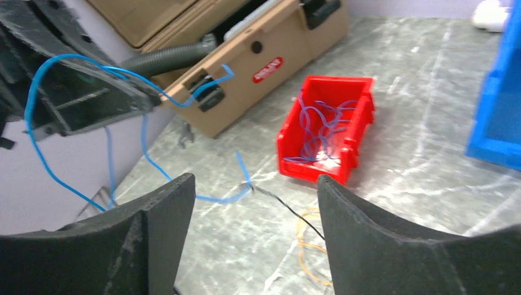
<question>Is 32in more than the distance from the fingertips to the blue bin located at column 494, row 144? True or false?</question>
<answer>true</answer>
